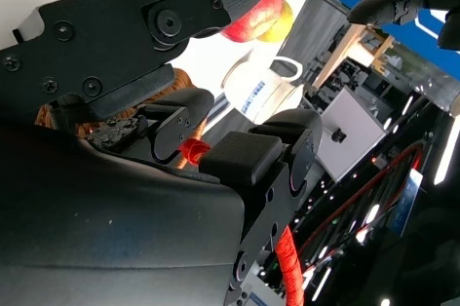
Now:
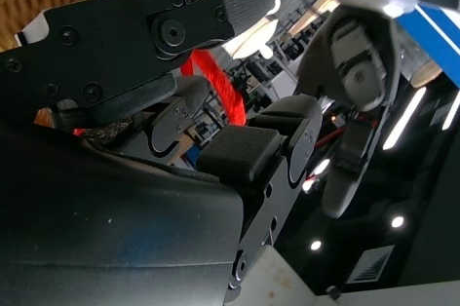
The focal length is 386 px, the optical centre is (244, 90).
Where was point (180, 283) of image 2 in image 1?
on the gripper
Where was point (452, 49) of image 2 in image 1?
out of view
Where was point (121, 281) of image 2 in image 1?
on the gripper
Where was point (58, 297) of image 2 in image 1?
on the gripper
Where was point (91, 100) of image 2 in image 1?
on the gripper
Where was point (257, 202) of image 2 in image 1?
on the gripper
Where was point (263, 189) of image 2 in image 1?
on the gripper
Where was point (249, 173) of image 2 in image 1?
on the gripper
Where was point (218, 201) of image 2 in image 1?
on the gripper
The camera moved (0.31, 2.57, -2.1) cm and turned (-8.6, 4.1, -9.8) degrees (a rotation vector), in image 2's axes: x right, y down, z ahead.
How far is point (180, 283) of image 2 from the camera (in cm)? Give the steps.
In image 1: it moves with the camera, so can't triangulate
Estimated depth ≈ 7.4 cm
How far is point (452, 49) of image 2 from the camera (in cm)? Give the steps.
In image 1: out of view, so can't triangulate
Estimated depth ≈ 125.1 cm
